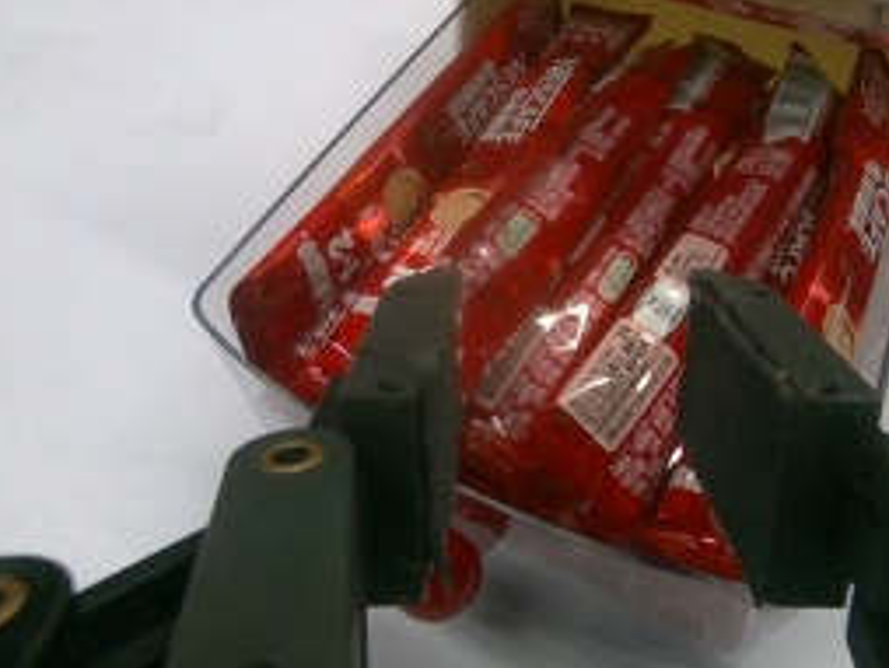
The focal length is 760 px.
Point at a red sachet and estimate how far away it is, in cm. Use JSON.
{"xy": [288, 288], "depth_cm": 15.0}
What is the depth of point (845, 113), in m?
0.189
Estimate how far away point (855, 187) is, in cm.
16.7
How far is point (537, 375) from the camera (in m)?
0.145
